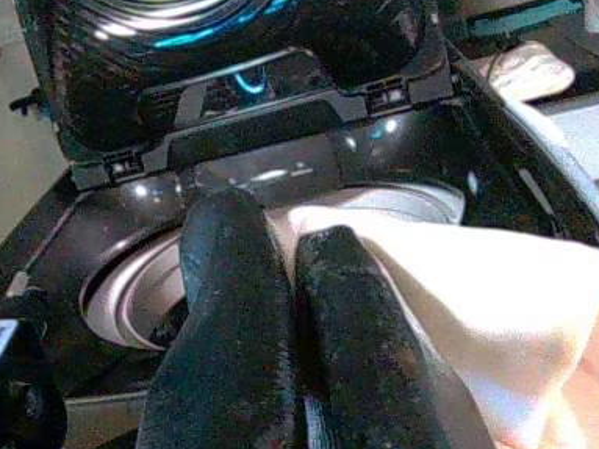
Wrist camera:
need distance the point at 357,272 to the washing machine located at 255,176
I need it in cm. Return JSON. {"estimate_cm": 72.9}
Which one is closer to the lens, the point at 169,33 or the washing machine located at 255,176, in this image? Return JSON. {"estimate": "point at 169,33"}
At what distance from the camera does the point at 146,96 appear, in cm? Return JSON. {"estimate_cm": 72.2}
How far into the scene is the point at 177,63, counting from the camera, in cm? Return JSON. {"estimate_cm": 69.1}
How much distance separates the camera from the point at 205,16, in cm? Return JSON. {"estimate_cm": 66.5}
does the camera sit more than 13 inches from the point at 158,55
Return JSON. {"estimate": true}
